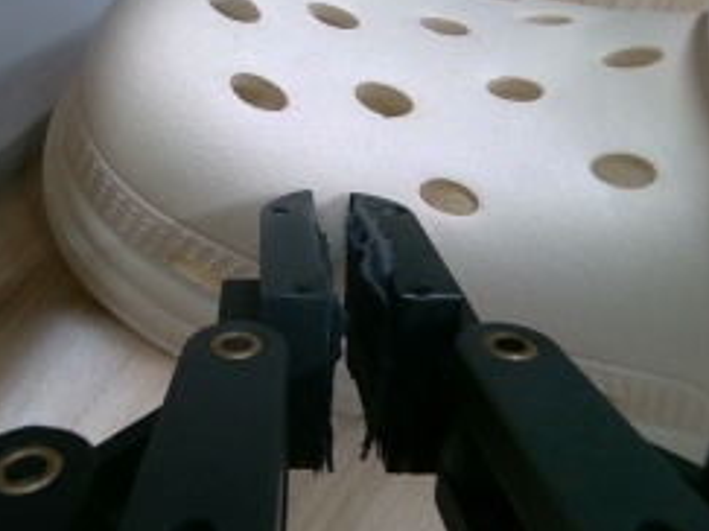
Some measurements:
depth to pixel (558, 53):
0.113 m
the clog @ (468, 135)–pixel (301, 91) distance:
0.027 m
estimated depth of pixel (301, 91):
0.098 m
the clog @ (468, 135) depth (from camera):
0.101 m
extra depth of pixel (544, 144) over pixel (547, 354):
0.031 m
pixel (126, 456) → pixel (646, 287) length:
0.073 m
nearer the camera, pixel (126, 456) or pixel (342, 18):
pixel (126, 456)
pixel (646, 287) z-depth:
0.095 m
